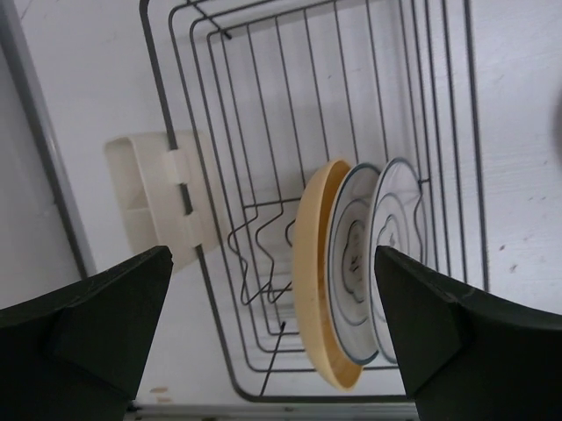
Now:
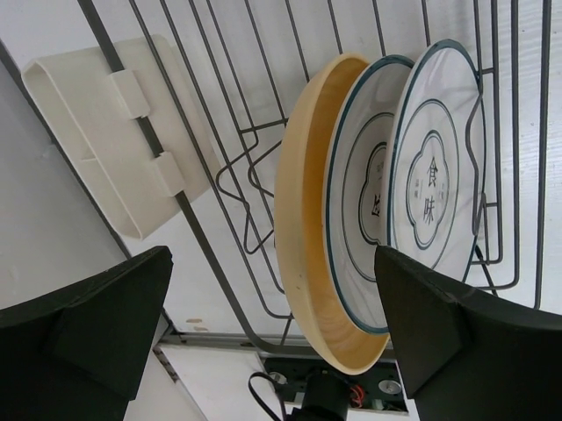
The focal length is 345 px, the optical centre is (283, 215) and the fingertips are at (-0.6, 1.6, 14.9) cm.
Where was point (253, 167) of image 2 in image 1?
[257, 234]
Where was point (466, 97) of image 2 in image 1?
[412, 196]
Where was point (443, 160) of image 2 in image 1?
[398, 236]
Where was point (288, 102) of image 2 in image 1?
[285, 189]
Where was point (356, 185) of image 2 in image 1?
[340, 247]
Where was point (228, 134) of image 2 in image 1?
[235, 208]
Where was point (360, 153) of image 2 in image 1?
[343, 225]
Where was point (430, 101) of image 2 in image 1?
[390, 194]
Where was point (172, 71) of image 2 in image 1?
[206, 155]
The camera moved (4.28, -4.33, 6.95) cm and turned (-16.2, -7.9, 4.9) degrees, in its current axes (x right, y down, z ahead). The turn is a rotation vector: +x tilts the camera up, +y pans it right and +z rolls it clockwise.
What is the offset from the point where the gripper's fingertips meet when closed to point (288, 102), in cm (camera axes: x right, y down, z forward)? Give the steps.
Same point in image 1: (285, 189)
Lens distortion: small
Corrected for the turn = (285, 189) rotated by (16.2, 7.9, -4.9) degrees = (328, 83)
Shift in x = 328 - 288 = 40 px
Pixels from centre = 328 - 283 = 45 px
Depth = (focal length * move right - pixels from centre * move ahead) / shift = (345 * 4.28 - 45 * 6.95) / 40 = (1476.6 - 312.75) / 40 = 1163.85 / 40 = 29.1 cm
Right of the camera = (x - centre x) * depth / focal length = (288 - 283) * 29.1 / 345 = 0.4 cm
Down from the camera = (y - centre y) * depth / focal length = (102 - 215) * 29.1 / 345 = -9.5 cm
Offset = (right, down, depth) - fingertips = (0.4, -9.5, 29.1) - (-0.6, 1.6, 14.9) = (1.0, -11.1, 14.2) cm
If I closed now, would that point be between the fingertips? no
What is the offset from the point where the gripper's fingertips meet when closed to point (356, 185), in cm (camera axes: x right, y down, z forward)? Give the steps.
Same point in image 1: (340, 247)
Lens distortion: small
Corrected for the turn = (340, 247) rotated by (16.2, 7.9, -4.9) degrees = (390, 140)
Shift in y = 140 - 185 = -45 px
Pixels from centre = 140 - 215 = -75 px
Depth = (focal length * move down - pixels from centre * move ahead) / shift = (345 * (-4.33) - (-75) * 6.95) / (-45) = (-1493.85 - (-521.25)) / (-45) = -972.6 / (-45) = 21.6 cm
Right of the camera = (x - centre x) * depth / focal length = (356 - 283) * 21.6 / 345 = 4.6 cm
Down from the camera = (y - centre y) * depth / focal length = (185 - 215) * 21.6 / 345 = -1.9 cm
Offset = (right, down, depth) - fingertips = (4.6, -1.9, 21.6) - (-0.6, 1.6, 14.9) = (5.2, -3.5, 6.7) cm
If I closed now, would that point be between the fingertips? no
